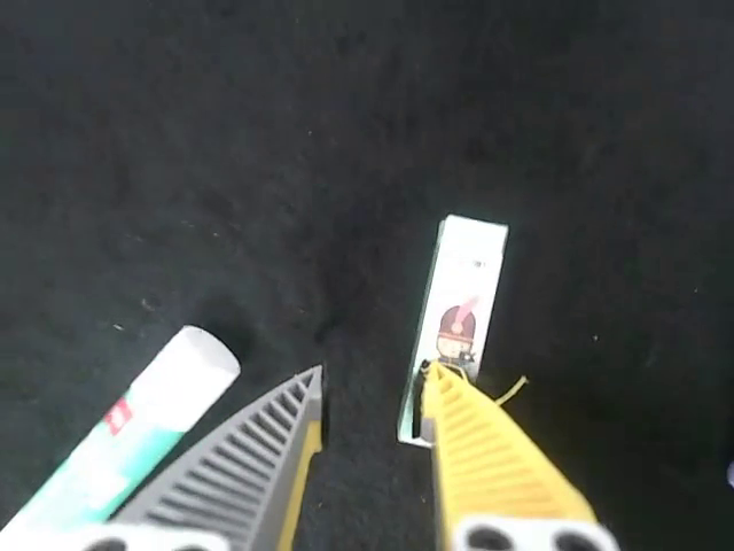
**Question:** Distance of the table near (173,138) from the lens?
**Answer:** 159 mm

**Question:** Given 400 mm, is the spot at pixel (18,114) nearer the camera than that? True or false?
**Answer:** True

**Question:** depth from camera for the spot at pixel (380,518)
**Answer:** 156 mm

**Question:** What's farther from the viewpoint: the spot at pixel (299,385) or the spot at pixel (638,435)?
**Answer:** The spot at pixel (638,435)

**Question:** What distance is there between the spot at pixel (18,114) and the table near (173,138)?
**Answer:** 51 mm

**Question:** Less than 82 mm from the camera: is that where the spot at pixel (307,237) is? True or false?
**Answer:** False

